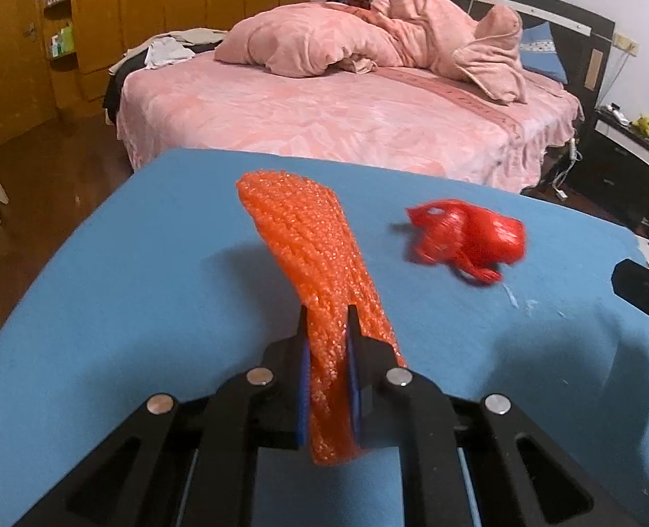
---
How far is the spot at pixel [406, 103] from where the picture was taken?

63 cm

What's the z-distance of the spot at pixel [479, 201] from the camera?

28 cm

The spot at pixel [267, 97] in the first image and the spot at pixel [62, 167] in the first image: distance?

173 cm

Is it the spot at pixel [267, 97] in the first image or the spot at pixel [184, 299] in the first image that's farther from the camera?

the spot at pixel [267, 97] in the first image

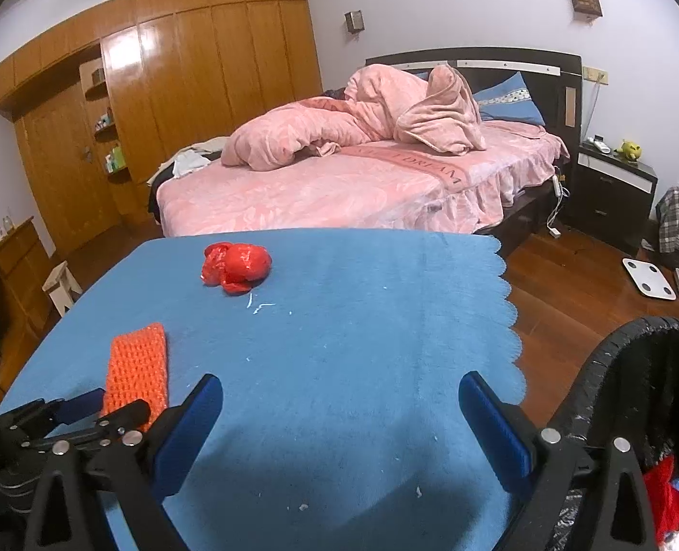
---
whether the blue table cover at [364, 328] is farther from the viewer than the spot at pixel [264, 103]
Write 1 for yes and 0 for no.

0

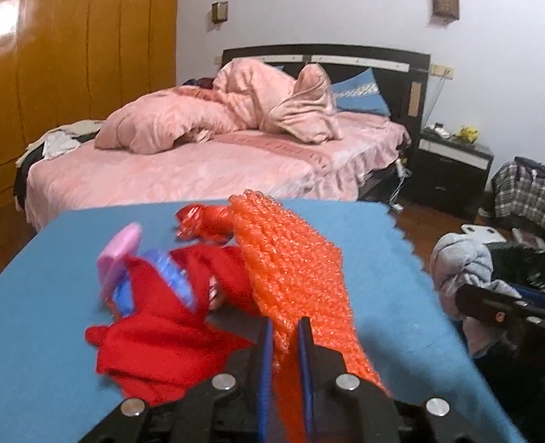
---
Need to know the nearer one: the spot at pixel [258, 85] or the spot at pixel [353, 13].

the spot at pixel [258, 85]

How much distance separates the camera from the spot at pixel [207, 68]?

287 cm

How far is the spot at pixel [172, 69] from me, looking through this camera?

312 cm

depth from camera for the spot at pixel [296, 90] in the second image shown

288 cm

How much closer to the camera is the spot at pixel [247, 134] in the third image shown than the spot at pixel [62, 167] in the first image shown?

24 cm

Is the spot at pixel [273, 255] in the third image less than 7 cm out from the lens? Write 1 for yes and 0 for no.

0

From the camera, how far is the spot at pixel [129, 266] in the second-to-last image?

41 cm

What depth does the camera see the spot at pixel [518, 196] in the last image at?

136 cm

